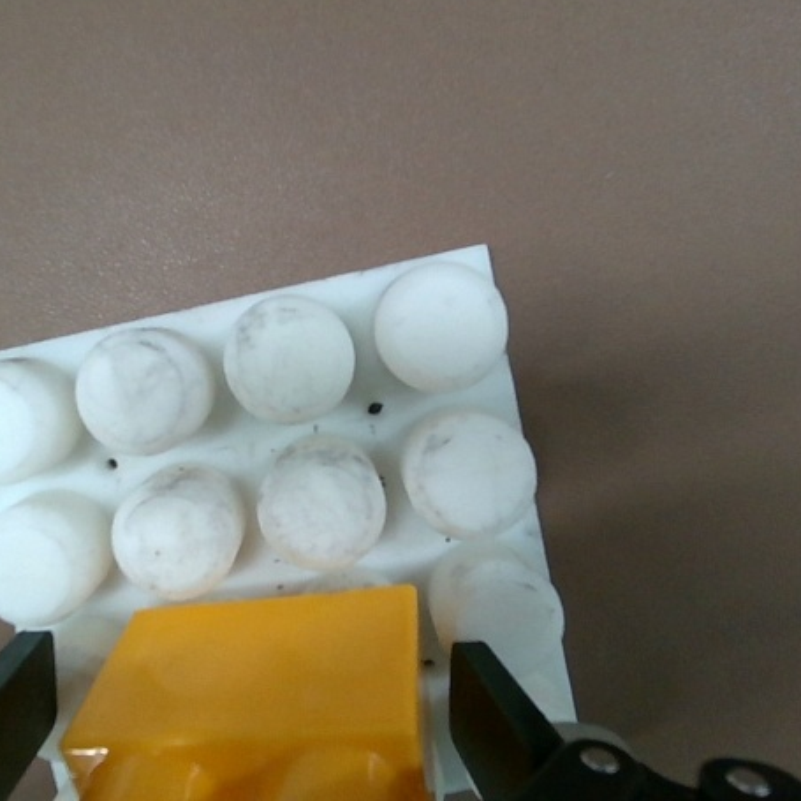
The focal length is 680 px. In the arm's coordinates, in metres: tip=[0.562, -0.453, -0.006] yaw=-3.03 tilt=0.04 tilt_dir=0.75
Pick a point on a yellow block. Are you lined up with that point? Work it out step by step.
Yellow block: pixel (268, 699)
Spot straight below the gripper: (260, 644)
Gap right in the picture ≈ 0.006 m
Gap up in the picture ≈ 0.012 m, after correcting for the viewing angle (in raw pixels, the point is below the landing spot)
Picture right, in the arm's axes = (cos(yaw), sin(yaw)) = (cos(-3.03), sin(-3.03)) = (-0.994, -0.111)
Picture up, in the arm's axes = (-sin(yaw), cos(yaw)) = (0.111, -0.994)
Move = gap right * picture right + gap up * picture up = 0.006 * (-0.994, -0.111) + 0.012 * (0.111, -0.994) = (-0.005, -0.013) m
Goal = tip + move = (0.562, -0.453) + (-0.005, -0.013) = (0.557, -0.466) m
Distance to move = sqrt((-0.005)^2 + (-0.013)^2) = 0.014 m
Lined up (within 0.02 m)? 0.014 < 0.02, so yes
